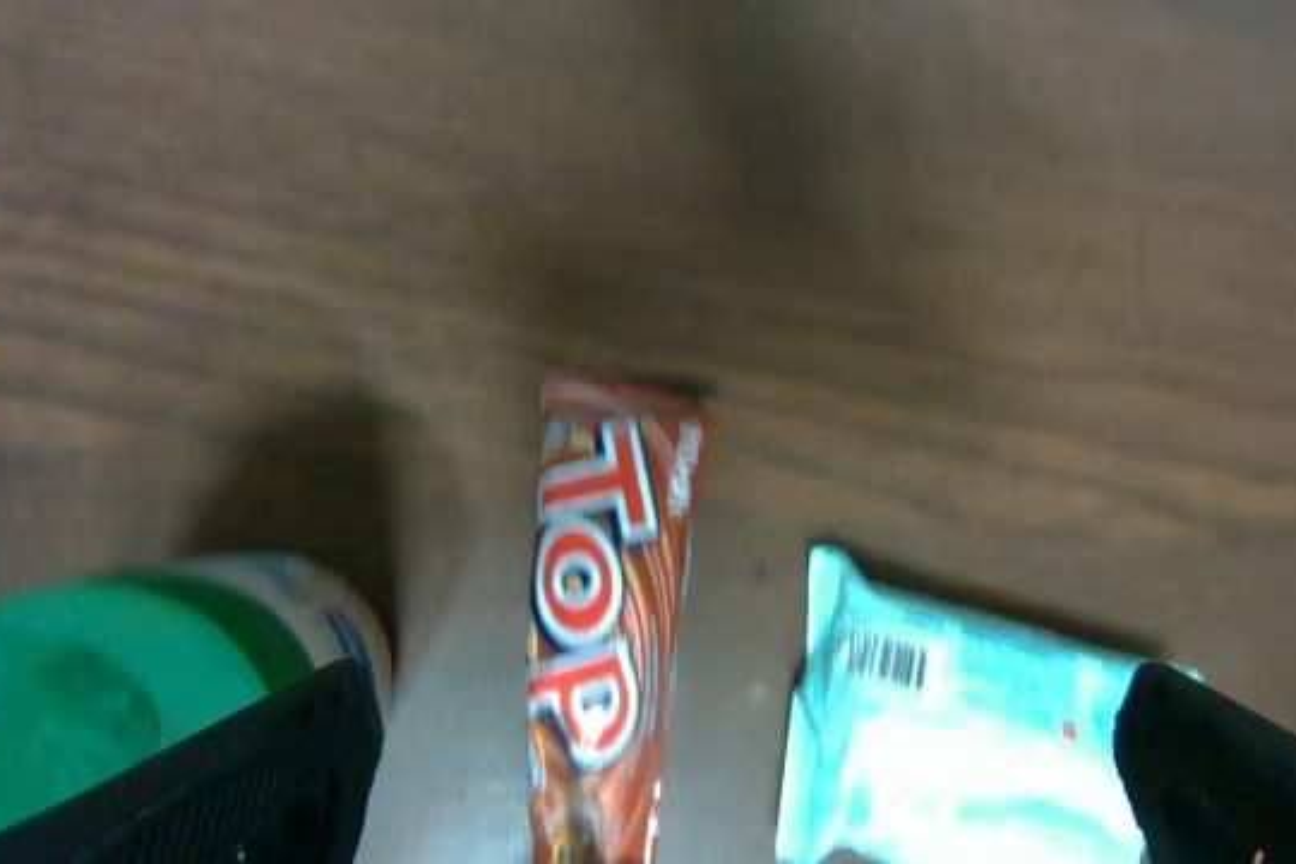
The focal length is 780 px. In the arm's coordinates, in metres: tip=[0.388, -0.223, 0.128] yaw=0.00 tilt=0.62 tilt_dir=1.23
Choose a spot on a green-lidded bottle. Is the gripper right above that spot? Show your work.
Green-lidded bottle: at (121, 658)
Going straight down, the gripper lands at: (641, 615)
Error right in the picture ≈ -0.090 m
Error up in the picture ≈ 0.000 m
Picture right, in the arm's axes = (cos(yaw), sin(yaw)) = (cos(0.00), sin(0.00)) = (1.000, 0.000)
Picture up, in the arm's axes = (-sin(yaw), cos(yaw)) = (0.000, 1.000)
Move = error right × picture right + error up × picture up = -0.090 × (1.000, 0.000) + 0.000 × (0.000, 1.000) = (-0.090, 0.000) m
Goal = tip + move = (0.388, -0.223) + (-0.090, 0.000) = (0.298, -0.223) m
Distance to move = √((-0.090)² + 0.000²) = 0.090 m
Lined up (within 0.02 m)? 0.090 ≥ 0.02, so no
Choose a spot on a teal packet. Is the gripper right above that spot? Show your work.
Teal packet: at (954, 704)
Going straight down, the gripper lands at: (641, 615)
Error right in the picture ≈ 0.087 m
Error up in the picture ≈ -0.025 m
Picture right, in the arm's axes = (cos(yaw), sin(yaw)) = (cos(0.00), sin(0.00)) = (1.000, 0.000)
Picture up, in the arm's axes = (-sin(yaw), cos(yaw)) = (0.000, 1.000)
Move = error right × picture right + error up × picture up = 0.087 × (1.000, 0.000) + (-0.025) × (0.000, 1.000) = (0.087, -0.025) m
Goal = tip + move = (0.388, -0.223) + (0.087, -0.025) = (0.475, -0.248) m
Distance to move = √(0.087² + (-0.025)²) = 0.091 m
Lined up (within 0.02 m)? 0.091 ≥ 0.02, so no
